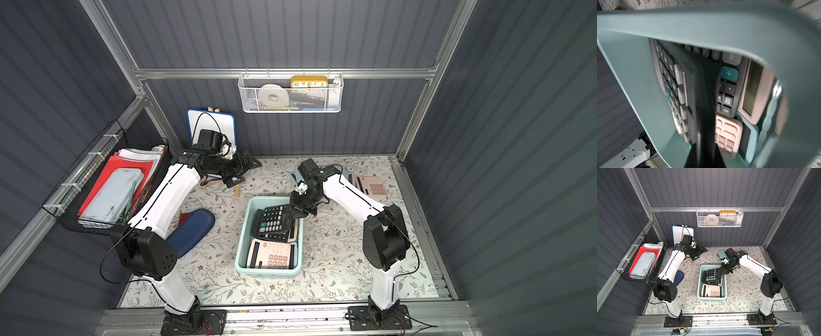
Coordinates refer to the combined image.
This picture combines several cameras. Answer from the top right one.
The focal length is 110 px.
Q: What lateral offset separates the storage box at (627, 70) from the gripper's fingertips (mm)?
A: The sideways correction needed to align the end effector with the storage box at (627, 70) is 117 millimetres to the left.
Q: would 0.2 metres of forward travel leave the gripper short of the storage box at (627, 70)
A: No
